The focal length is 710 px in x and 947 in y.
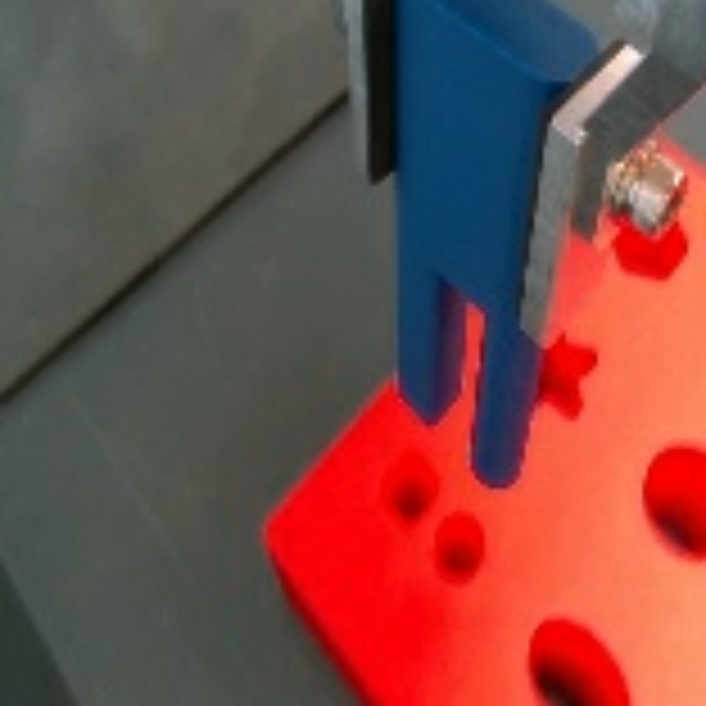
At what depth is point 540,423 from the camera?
0.269 meters

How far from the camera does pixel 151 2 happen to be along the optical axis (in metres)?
0.368

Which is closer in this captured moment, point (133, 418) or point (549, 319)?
point (549, 319)

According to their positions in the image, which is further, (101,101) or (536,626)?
(101,101)

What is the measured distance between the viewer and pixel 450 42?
4.87 inches

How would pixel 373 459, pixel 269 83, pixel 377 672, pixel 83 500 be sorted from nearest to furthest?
pixel 377 672 → pixel 373 459 → pixel 83 500 → pixel 269 83

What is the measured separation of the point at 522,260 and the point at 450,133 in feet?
0.076

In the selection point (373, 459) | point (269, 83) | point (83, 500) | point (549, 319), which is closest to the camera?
point (549, 319)

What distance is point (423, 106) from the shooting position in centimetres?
13.8

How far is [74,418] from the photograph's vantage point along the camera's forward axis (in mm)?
349

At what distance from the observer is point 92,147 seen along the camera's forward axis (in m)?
0.360

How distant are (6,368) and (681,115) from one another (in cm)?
37.9

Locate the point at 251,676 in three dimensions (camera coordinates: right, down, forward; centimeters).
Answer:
(-4.0, 9.7, 28.9)

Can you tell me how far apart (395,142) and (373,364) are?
0.656 feet

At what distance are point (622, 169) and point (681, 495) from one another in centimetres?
20.1

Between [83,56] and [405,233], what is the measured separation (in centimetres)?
25.5

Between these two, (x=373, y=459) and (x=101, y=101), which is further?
(x=101, y=101)

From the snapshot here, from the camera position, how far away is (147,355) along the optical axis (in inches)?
14.24

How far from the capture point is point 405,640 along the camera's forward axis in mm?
239

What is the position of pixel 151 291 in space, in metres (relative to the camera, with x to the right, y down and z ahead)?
(-0.103, -0.024, 0.378)

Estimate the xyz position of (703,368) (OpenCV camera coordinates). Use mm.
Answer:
(141, 5, 271)

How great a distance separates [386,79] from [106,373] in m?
0.257

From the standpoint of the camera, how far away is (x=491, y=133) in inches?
4.92
